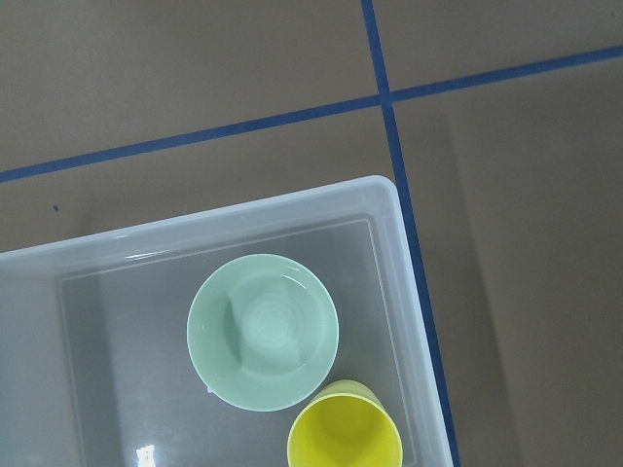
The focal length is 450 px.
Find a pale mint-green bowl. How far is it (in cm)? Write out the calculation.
Position in the image: (263, 331)
Edge pixels: (262, 254), (262, 411)
Span in the image = 411 - 254 = 157 px
Real span ≈ 12.2 cm
Distance = focal length × real span / span in the image = 450 × 12.2 / 157 = 35.0 cm
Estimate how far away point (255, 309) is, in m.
0.390
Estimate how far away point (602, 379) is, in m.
0.366
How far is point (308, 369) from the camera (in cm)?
37.6
